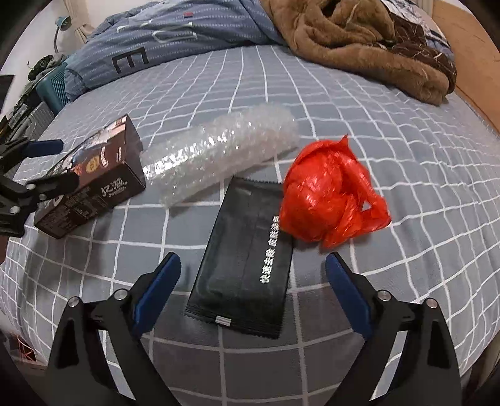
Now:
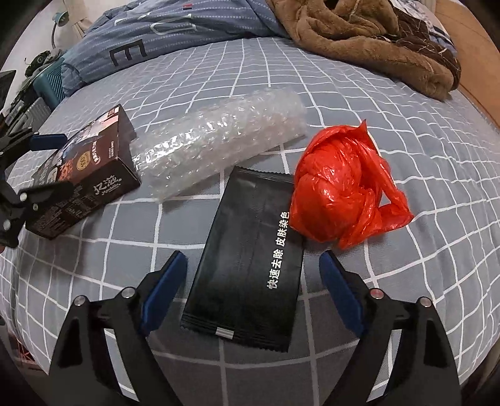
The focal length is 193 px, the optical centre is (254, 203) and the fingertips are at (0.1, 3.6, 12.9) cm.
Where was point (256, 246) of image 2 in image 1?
[251, 246]
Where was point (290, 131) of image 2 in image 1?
[282, 144]
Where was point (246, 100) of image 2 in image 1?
[242, 117]
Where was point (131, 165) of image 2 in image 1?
[137, 171]
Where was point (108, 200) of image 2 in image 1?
[116, 203]
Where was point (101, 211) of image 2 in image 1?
[110, 214]
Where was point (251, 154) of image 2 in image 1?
[247, 165]
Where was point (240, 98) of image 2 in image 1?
[238, 114]
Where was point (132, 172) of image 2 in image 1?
[137, 176]
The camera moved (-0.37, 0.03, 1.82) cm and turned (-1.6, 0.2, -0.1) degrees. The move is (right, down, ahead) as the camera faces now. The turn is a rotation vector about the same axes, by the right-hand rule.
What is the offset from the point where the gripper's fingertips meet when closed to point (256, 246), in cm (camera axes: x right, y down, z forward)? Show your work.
Same point in image 1: (251, 246)
Lens distortion: small
Without the rotation = (251, 246) rotated by (1.6, -0.2, 0.1) degrees = (250, 240)
Parallax in x = 250 - 256 = -6 px, too small to triangulate
Depth by eye ~ 11.3 cm
Right of the camera = (x - centre x) * depth / focal length = (256 - 254) * 11.3 / 193 = 0.1 cm
Down from the camera = (y - centre y) * depth / focal length = (246 - 203) * 11.3 / 193 = 2.5 cm
From the fingertips = (right, down, depth) - fingertips = (0.1, 2.5, 11.3) - (0.1, 3.6, 12.9) = (0.0, -1.1, -1.6) cm
Between the fingers? maybe
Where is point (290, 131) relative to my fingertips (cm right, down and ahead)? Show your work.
Same point in image 1: (282, 144)
Lens distortion: small
Without the rotation = (282, 144) rotated by (1.6, -0.2, 0.1) degrees = (282, 138)
Parallax in x = 282 - 290 = -8 px, too small to triangulate
Depth by eye ~ 14.3 cm
Right of the camera ~ 2.8 cm
Down from the camera ~ -5.7 cm
From the fingertips = (right, down, depth) - fingertips = (2.8, -5.7, 14.3) - (0.1, 3.6, 12.9) = (2.7, -9.3, 1.4) cm
Between the fingers? no
